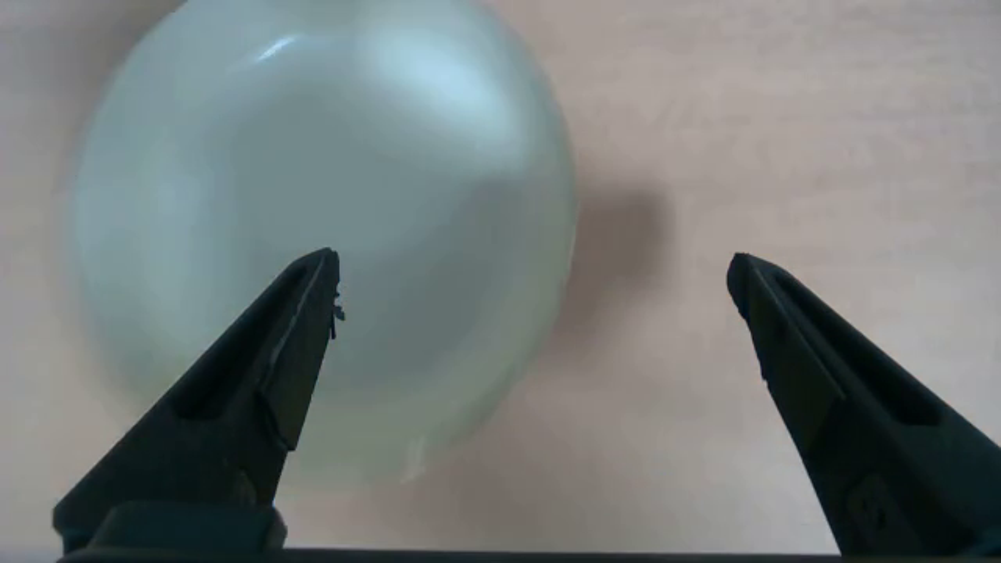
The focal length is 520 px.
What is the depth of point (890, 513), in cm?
7.2
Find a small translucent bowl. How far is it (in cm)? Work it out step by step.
Position in the image: (313, 204)
Opposite edges: (69, 241), (573, 241)
Apparent size = 573 - 69 = 504 px
Physical size: about 19.0 cm
Distance from the camera = focal length * physical size / apparent size = 520 * 19.0 / 504 = 19.6 cm
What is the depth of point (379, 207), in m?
0.188
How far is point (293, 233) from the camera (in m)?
0.189
